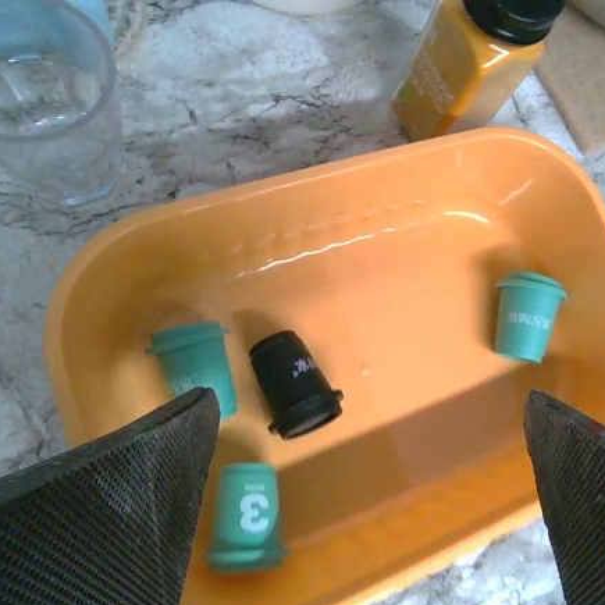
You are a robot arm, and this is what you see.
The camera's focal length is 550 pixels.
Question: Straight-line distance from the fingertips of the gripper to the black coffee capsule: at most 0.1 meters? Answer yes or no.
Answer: Yes

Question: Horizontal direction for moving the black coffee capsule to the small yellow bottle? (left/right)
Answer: right

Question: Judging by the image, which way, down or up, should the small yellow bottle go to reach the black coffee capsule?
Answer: down

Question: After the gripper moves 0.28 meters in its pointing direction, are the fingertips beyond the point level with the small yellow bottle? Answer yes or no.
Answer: Yes

